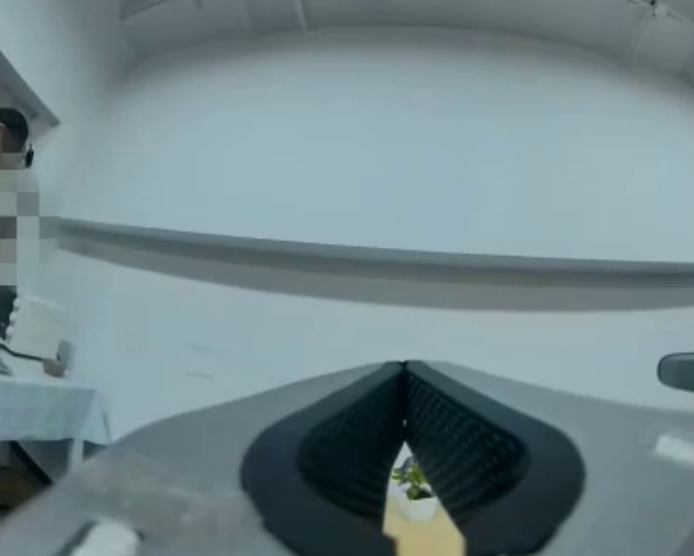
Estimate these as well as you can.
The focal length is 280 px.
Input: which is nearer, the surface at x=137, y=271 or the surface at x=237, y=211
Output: surface at x=237, y=211
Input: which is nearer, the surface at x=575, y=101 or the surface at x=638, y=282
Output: surface at x=638, y=282
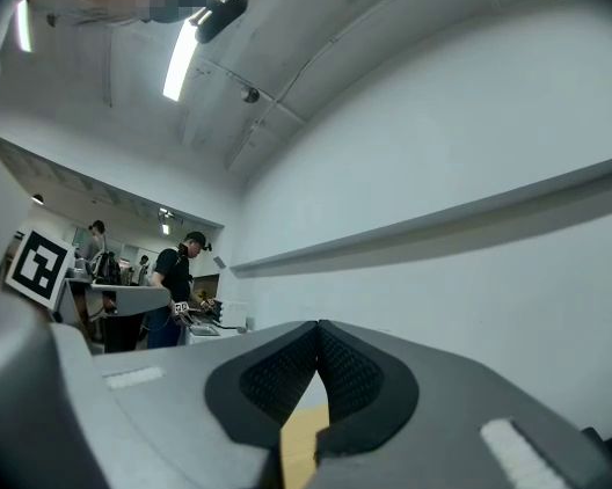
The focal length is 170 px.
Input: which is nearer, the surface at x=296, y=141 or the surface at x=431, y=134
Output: surface at x=431, y=134
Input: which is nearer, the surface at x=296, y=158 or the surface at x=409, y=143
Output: surface at x=409, y=143
